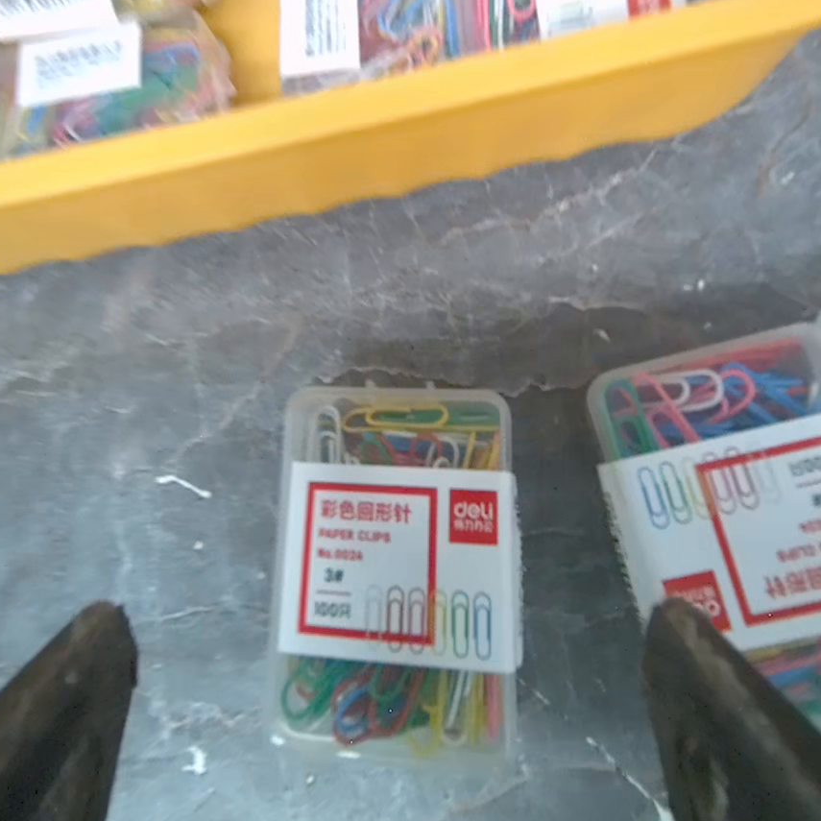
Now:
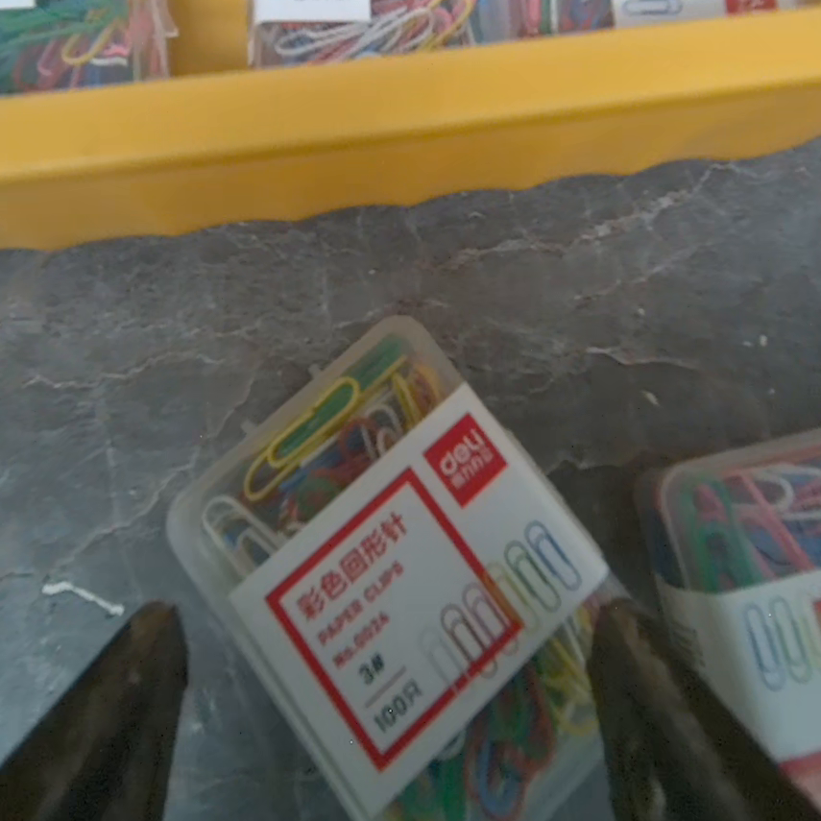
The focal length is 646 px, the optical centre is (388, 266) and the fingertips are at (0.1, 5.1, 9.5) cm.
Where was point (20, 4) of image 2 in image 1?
[131, 84]
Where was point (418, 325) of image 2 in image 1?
[415, 288]
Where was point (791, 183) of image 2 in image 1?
[728, 155]
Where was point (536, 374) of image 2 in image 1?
[508, 319]
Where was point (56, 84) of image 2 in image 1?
[150, 129]
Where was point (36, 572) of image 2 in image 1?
[152, 469]
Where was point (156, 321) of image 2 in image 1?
[228, 295]
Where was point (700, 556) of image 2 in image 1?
[614, 439]
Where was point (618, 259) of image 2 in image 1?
[576, 228]
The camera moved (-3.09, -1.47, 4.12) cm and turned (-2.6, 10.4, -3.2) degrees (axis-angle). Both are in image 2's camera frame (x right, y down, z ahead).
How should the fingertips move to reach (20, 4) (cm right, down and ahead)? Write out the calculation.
Match in image 1: (131, 84)
Lens distortion: small
Corrected for the turn = (131, 84) rotated by (2.6, -10.4, 3.2) degrees = (-9, 13)
Disparity in x = -9 - 20 = -29 px
Pixels from centre = -9 - 388 = -397 px
Depth = (focal length * move right - pixels from centre * move ahead) / disparity = (646 * (-3.09) - (-397) * 4.12) / (-29) = (-1996.14 - (-1635.64)) / (-29) = -360.5 / (-29) = 12.4 cm
Right of the camera ≈ -7.1 cm
Down from the camera ≈ -4.7 cm
From the fingertips = (right, down, depth) - fingertips = (-7.1, -4.7, 12.4) - (0.1, 5.1, 9.5) = (-7.2, -9.8, 2.9) cm
Would closing now pinch that exact spot? no
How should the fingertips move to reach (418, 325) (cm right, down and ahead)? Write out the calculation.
Match in image 1: (415, 288)
Lens distortion: small
Corrected for the turn = (415, 288) rotated by (2.6, -10.4, 3.2) degrees = (297, 257)
Disparity in x = 297 - 418 = -121 px
Pixels from centre = 297 - 388 = -91 px
Depth = (focal length * move right - pixels from centre * move ahead) / disparity = (646 * (-3.09) - (-91) * 4.12) / (-121) = (-1996.14 - (-374.92)) / (-121) = -1621.22 / (-121) = 13.4 cm
Right of the camera = (x - centre x) * depth / focal length = (418 - 388) * 13.4 / 646 = 0.6 cm
Down from the camera = (y - centre y) * depth / focal length = (325 - 266) * 13.4 / 646 = 1.2 cm
From the fingertips = (right, down, depth) - fingertips = (0.6, 1.2, 13.4) - (0.1, 5.1, 9.5) = (0.5, -3.9, 3.9) cm
Would closing now pinch that exact spot? no
